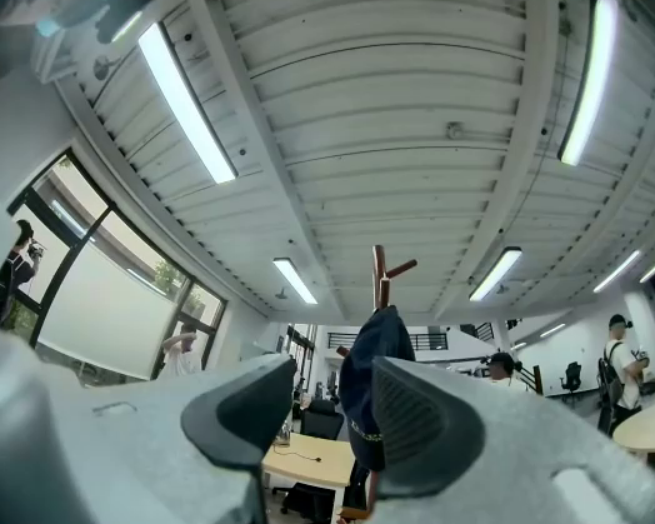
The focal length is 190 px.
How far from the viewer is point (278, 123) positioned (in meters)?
1.217

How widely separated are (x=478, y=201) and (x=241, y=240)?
2806 mm

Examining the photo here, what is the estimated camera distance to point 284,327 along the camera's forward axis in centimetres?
426.8

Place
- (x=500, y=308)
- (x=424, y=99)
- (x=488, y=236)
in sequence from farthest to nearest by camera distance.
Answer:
(x=500, y=308), (x=488, y=236), (x=424, y=99)

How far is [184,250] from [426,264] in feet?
11.523

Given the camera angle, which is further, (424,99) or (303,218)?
(303,218)

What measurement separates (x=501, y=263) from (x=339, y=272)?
2067 mm

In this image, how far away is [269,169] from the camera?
1350 mm

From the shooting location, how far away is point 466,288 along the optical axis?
260.1 cm

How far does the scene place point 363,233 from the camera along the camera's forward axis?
2.075 meters

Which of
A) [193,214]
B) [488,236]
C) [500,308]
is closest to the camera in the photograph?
[488,236]

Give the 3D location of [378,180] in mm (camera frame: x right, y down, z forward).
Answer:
(434, -704, 1523)

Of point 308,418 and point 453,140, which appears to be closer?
point 453,140

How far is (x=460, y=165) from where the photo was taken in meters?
1.255

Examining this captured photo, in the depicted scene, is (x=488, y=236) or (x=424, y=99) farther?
(x=488, y=236)

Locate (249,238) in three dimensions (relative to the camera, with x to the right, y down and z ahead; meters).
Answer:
(-1.035, -0.317, 2.387)

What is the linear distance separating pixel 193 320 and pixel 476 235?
4322mm

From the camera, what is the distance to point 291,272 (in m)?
2.209

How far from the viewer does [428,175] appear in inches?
54.91

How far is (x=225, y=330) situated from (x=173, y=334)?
0.953 m

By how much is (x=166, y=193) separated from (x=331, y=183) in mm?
2019

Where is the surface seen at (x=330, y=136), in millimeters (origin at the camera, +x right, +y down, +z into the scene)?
(20, -946, 1276)

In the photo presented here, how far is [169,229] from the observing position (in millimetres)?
2130
